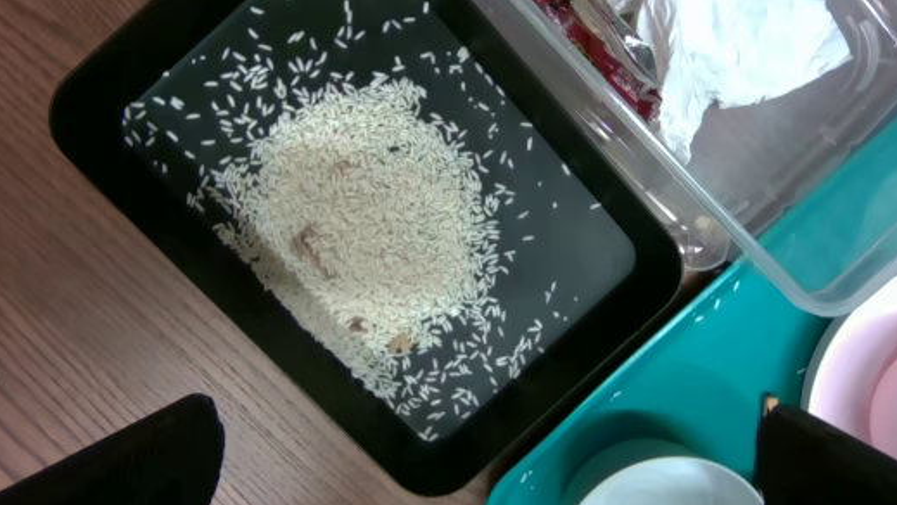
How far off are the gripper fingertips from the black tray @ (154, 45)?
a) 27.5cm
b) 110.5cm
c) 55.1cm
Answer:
a
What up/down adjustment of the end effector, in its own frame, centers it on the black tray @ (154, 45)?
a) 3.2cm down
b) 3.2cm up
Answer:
b
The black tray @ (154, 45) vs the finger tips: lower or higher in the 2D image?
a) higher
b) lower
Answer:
a
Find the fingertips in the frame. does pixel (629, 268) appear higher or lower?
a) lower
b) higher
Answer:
b
